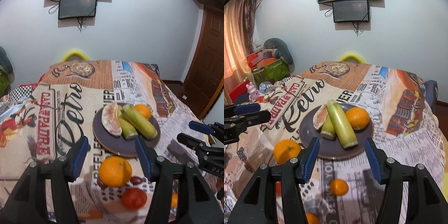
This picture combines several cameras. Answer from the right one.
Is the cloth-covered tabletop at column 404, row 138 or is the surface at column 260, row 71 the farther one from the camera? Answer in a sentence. The more distant is the surface at column 260, row 71.
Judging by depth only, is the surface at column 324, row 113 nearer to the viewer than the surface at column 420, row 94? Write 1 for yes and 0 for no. 1
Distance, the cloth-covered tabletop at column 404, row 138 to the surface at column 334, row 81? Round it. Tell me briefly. 36 cm or so.
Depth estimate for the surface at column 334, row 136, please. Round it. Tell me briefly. Somewhere near 24 cm.
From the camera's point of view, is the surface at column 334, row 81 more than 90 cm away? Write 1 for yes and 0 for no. 0
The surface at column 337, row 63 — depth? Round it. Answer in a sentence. It's about 58 cm away.
